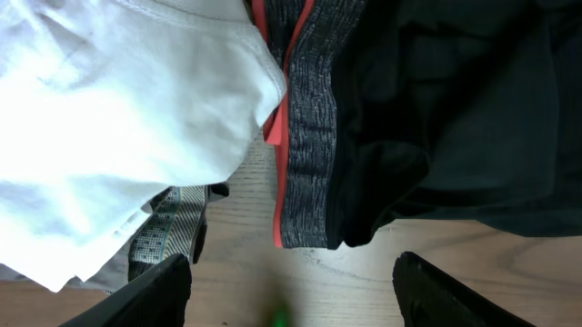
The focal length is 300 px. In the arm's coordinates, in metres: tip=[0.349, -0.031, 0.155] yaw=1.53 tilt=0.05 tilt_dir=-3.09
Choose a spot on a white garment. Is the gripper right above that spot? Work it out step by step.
White garment: at (142, 80)
Where the gripper would land: (293, 139)
Error right in the picture ≈ -0.067 m
Error up in the picture ≈ 0.050 m
Picture right, in the arm's axes = (cos(yaw), sin(yaw)) = (cos(1.53), sin(1.53)) = (0.041, 0.999)
Picture up, in the arm's axes = (-sin(yaw), cos(yaw)) = (-0.999, 0.041)
Move = error right × picture right + error up × picture up = -0.067 × (0.041, 0.999) + 0.050 × (-0.999, 0.041) = (-0.053, -0.065) m
New position = tip + move = (0.349, -0.031) + (-0.053, -0.065) = (0.296, -0.096) m
Length of the move = √((-0.053)² + (-0.065)²) = 0.084 m
Lined up (within 0.02 m)? 0.084 ≥ 0.02, so no
